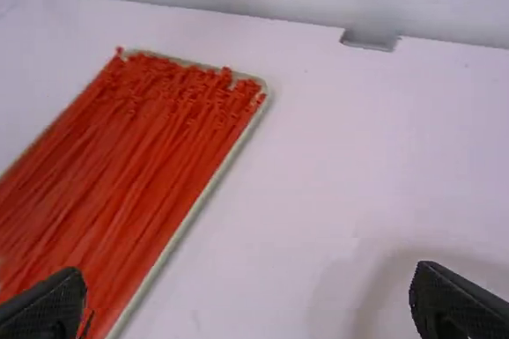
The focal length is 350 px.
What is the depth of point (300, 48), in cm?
43.8
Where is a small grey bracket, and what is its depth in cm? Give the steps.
Pixel: (375, 40)
Edge pixels: (341, 38), (396, 42)
Size in the image = √((396 - 341)² + (42 - 38)²) = 55 px
Real size ≈ 6.5 cm
Distance from the camera = focal length × real size / size in the image = 350 × 6.5 / 55 = 41.4 cm
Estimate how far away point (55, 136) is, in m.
0.44
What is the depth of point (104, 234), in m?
0.34
